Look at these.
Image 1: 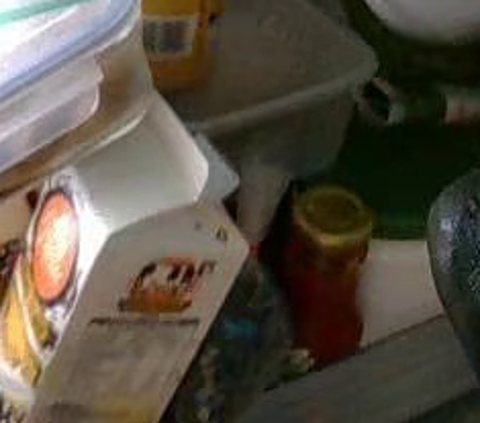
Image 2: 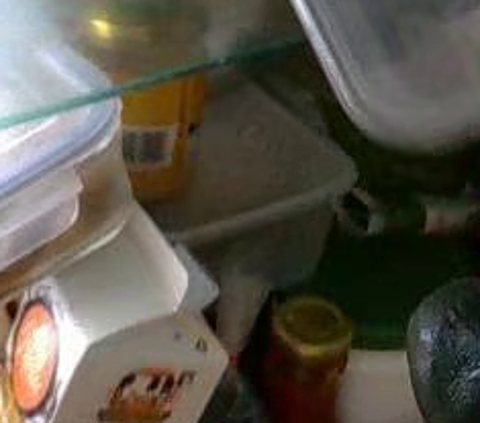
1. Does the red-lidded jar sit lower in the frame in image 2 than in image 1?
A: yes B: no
A
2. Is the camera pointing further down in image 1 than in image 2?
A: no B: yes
B
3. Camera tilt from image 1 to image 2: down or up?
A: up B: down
A
